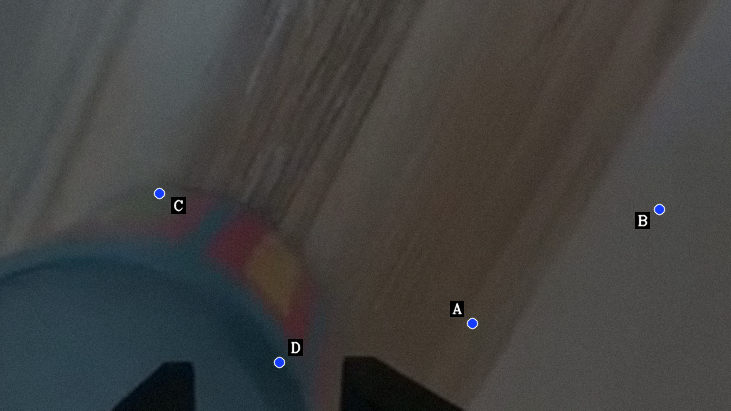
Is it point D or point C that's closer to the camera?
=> point D
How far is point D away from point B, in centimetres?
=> 8.9
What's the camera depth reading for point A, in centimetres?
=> 17.4
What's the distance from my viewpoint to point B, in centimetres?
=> 17.2
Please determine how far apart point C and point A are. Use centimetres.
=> 6.7
